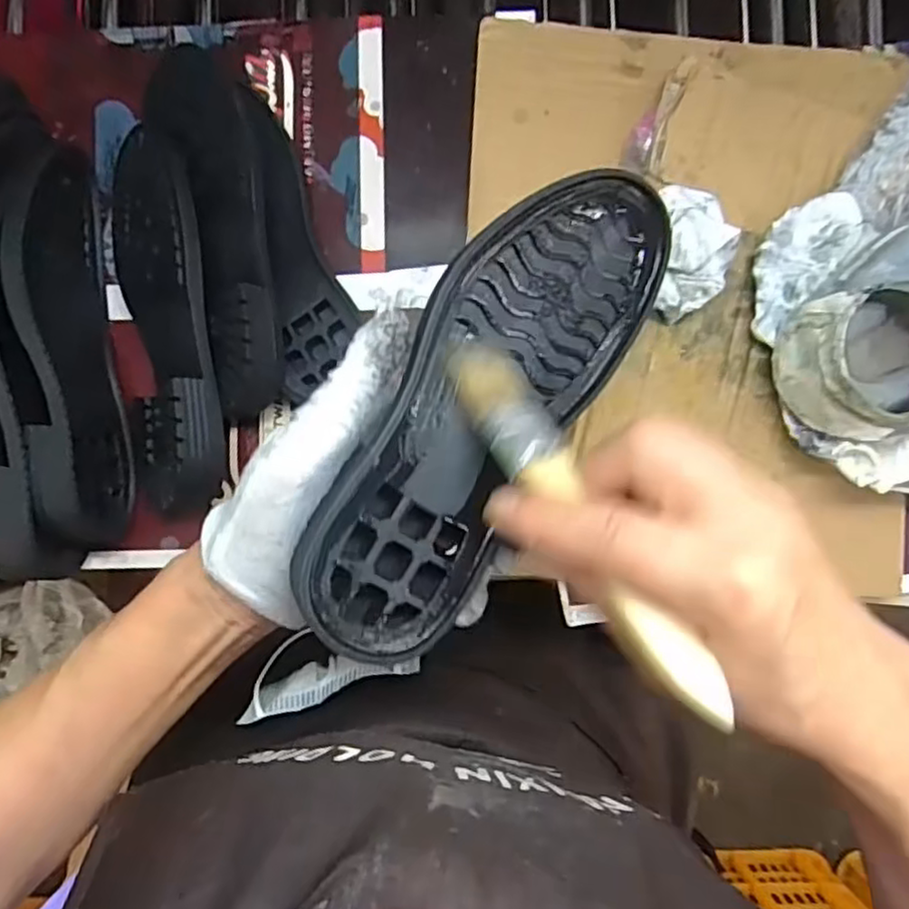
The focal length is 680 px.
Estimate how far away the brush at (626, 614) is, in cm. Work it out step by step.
Opposite edges: (461, 342), (718, 729)
Actual size parallel to the image plane ≈ 15.5 cm
Size in pixels = √((718 − 461)² + (729 − 342)²) = 465 px
Depth = focal length × actual size ÷ size in pixels = 680 × 15.5 ÷ 465 = 22.7 cm
